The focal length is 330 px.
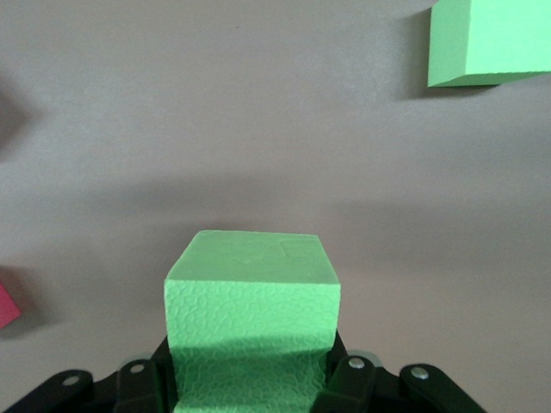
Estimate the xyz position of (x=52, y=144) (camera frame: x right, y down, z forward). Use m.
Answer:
(-0.201, -0.056, 0.295)

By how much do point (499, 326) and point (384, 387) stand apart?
0.283m

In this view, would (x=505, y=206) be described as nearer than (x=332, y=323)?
No

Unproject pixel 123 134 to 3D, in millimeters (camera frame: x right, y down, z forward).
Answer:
(-135, -64, 290)

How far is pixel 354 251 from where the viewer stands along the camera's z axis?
1.006ft

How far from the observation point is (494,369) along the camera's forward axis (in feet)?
1.080

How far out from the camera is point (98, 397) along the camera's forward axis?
0.104 meters

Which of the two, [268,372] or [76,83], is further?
[76,83]

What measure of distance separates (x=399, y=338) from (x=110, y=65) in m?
0.363

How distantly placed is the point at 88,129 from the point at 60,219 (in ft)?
0.297

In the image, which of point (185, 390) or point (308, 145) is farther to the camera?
point (308, 145)

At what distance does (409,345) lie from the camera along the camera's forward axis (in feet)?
1.073

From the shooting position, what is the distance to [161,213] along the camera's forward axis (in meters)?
0.306

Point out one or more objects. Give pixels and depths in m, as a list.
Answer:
- pebbled light green cube [252,328]: 0.116 m

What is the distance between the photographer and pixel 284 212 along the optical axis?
0.301 m

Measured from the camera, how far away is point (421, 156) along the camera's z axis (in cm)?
28.4

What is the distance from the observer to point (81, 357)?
0.345m

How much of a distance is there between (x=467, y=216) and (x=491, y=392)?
0.627 ft
